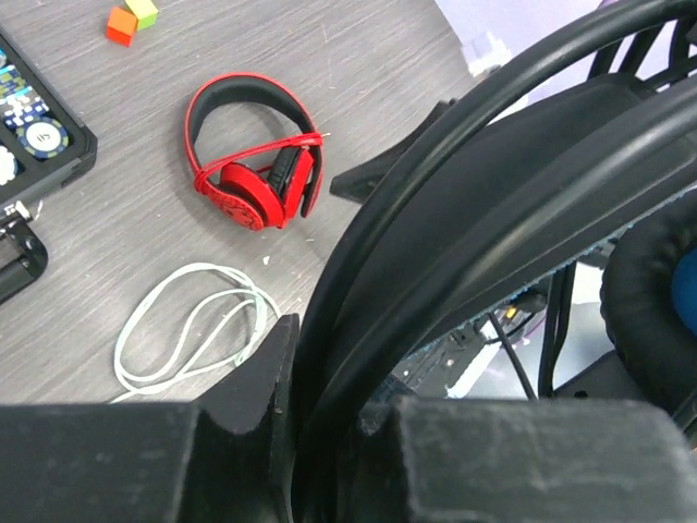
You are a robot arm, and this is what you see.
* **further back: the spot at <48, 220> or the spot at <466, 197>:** The spot at <48, 220>
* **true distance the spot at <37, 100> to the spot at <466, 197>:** 46.3 cm
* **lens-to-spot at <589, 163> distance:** 6.7 cm
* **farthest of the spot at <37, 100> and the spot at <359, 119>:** The spot at <359, 119>
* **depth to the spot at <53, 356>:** 43.4 cm
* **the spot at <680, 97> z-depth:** 6.7 cm
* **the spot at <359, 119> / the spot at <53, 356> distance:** 47.7 cm
